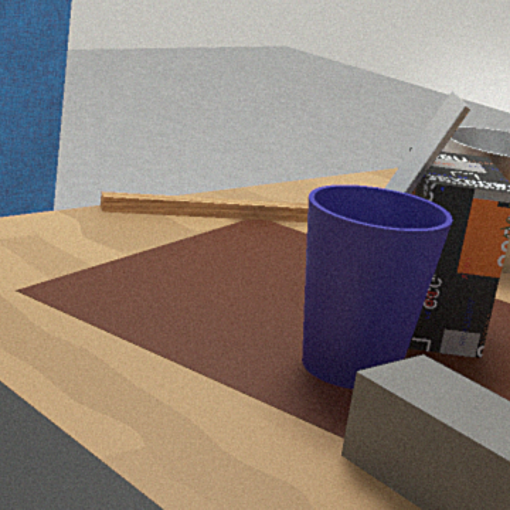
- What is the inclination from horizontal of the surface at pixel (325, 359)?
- 83 deg
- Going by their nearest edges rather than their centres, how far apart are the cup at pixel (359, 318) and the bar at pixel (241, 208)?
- 24 centimetres
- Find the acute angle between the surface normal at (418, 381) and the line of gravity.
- 0 deg
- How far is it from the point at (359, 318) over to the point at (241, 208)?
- 31 centimetres
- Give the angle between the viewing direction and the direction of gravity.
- 71 deg
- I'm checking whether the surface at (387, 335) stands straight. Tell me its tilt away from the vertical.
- 7 deg
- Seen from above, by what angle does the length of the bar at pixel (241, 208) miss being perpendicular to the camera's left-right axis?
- 72 deg
